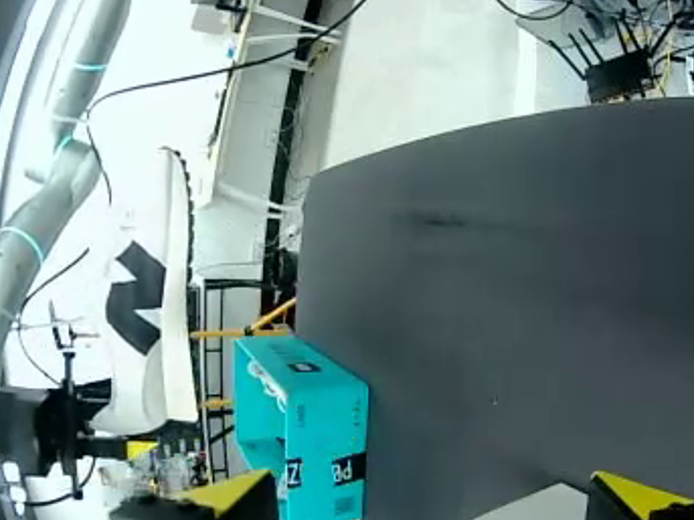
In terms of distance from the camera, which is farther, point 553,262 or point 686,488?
point 553,262

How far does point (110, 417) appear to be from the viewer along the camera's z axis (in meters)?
0.344

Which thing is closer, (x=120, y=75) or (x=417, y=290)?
(x=417, y=290)

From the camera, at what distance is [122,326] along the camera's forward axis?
0.355m

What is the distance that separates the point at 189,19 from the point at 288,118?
1387mm

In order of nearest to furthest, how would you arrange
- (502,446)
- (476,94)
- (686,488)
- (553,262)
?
1. (686,488)
2. (553,262)
3. (502,446)
4. (476,94)

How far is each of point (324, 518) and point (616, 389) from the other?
59.6 centimetres

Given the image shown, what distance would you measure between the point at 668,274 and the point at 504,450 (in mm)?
279

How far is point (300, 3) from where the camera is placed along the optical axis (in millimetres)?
3543

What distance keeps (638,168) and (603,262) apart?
0.098 m

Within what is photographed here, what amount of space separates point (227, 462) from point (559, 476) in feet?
12.272

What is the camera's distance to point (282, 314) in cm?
296.8

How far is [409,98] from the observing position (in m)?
2.115

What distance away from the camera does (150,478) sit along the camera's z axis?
314.6 centimetres

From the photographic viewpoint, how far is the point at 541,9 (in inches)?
36.36

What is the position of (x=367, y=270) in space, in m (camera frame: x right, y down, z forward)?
(0.036, 0.018, 0.751)

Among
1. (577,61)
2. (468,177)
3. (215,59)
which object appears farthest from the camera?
(215,59)

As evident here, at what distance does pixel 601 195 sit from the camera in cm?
35.9

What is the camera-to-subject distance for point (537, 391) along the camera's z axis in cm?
40.7

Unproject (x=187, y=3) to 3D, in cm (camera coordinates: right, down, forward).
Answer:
(-154.8, -234.8, 316.5)

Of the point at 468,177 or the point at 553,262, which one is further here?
the point at 468,177

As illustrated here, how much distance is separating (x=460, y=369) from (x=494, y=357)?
66mm

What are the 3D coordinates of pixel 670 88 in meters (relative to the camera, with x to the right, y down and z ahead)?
(0.780, -0.487, 0.792)
